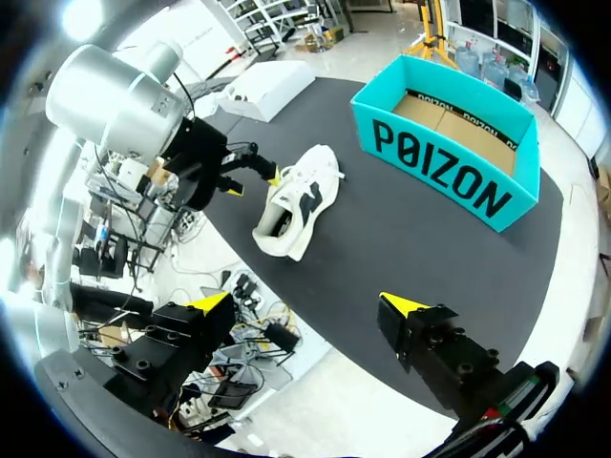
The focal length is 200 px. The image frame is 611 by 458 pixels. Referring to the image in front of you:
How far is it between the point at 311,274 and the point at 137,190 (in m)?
2.594

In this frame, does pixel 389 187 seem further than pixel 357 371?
No

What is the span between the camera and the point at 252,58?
3218 millimetres

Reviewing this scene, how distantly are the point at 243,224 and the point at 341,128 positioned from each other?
390 mm

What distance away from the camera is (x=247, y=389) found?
722 mm

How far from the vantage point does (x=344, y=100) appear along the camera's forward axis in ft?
1.878

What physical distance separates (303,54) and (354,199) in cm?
338.5

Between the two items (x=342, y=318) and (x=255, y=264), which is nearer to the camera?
(x=342, y=318)

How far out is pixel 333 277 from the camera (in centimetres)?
40.7

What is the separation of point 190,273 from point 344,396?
5.225 ft

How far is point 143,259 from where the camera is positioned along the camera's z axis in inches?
80.93

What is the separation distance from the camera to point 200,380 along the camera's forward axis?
82.6 centimetres

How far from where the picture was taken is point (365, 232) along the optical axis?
1.357 feet

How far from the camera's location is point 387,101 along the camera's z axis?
17.25 inches

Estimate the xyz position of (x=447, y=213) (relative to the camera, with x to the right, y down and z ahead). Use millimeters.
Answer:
(300, -25, 357)

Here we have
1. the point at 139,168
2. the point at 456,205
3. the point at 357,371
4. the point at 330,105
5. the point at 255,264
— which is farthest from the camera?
the point at 139,168

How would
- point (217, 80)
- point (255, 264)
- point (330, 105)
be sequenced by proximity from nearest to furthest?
point (255, 264)
point (330, 105)
point (217, 80)

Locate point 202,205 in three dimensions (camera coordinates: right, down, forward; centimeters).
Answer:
(-13.3, -2.5, 23.3)

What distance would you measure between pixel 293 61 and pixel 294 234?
2.371 ft

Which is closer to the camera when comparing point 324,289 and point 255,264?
point 324,289

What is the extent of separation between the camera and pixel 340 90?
0.600 meters

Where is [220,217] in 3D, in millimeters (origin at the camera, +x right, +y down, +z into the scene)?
(-269, -25, 588)

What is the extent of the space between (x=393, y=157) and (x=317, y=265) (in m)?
0.296
